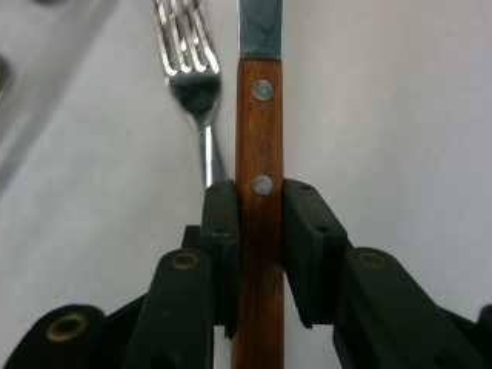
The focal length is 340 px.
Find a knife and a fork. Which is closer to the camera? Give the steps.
Knife: at (259, 345), depth ≈ 8.3 cm
Fork: at (192, 73), depth ≈ 15.1 cm
Compare the depths: 8.3 < 15.1
Closer to the camera: knife
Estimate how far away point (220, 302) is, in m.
0.07
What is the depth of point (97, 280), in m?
0.14
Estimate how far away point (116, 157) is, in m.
0.15
